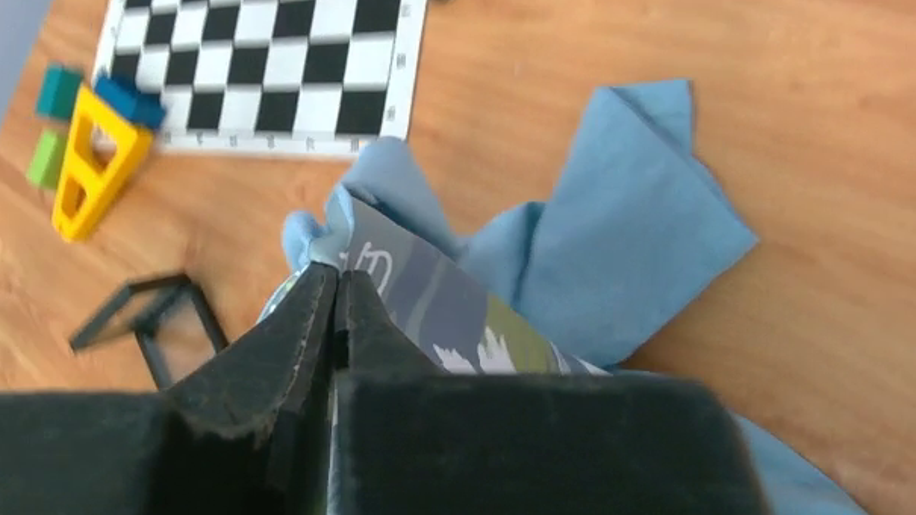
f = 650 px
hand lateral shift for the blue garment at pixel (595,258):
13 centimetres to the right
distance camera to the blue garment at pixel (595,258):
34 centimetres
